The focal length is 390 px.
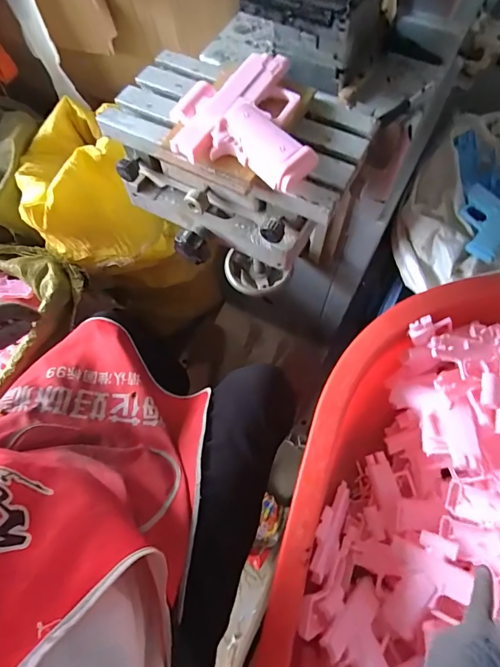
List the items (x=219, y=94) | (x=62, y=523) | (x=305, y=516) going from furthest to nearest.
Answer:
(x=305, y=516) > (x=219, y=94) > (x=62, y=523)

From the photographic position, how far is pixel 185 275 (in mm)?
941

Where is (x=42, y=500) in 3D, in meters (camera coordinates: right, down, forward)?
(-0.138, 0.111, 0.265)

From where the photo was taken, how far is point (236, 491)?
551mm

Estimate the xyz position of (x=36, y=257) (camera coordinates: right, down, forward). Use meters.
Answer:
(-0.400, -0.142, 0.734)

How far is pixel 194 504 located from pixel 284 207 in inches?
13.95

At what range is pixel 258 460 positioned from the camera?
56.1cm

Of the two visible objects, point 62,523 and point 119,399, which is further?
point 119,399

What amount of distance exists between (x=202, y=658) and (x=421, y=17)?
86.0cm

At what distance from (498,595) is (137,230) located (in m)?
0.72

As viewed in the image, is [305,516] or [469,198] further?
[469,198]

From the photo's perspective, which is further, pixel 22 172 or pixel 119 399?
pixel 22 172

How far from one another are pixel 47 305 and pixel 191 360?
0.44 m

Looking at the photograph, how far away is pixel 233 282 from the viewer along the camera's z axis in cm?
65.1

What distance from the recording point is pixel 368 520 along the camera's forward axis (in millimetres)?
581

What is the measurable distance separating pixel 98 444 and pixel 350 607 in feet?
1.26

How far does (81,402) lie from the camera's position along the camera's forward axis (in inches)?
22.64

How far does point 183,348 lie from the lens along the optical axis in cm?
109.8

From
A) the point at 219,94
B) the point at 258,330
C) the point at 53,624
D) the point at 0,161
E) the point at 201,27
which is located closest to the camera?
the point at 53,624

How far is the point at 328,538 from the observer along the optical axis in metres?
0.53

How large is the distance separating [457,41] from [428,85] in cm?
14.3

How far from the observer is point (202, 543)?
53.3 cm

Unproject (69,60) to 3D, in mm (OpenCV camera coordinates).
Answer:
(-376, -570, 804)
